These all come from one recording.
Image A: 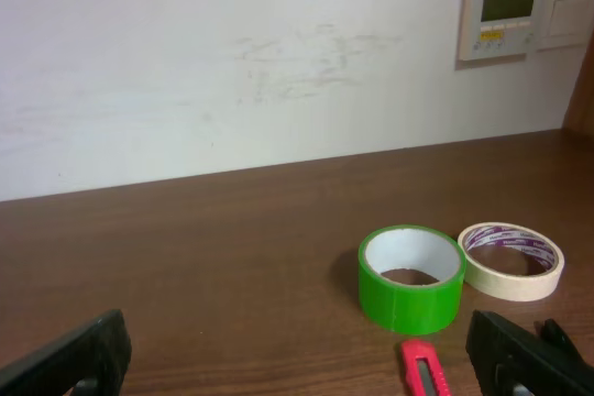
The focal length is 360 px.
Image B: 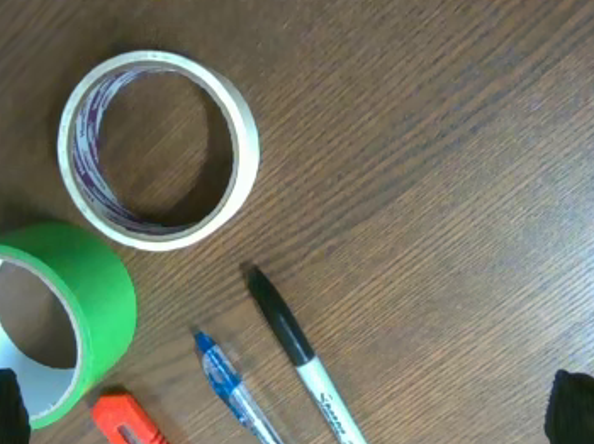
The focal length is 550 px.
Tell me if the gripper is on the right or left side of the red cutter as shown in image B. right
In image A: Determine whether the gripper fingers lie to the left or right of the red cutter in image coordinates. left
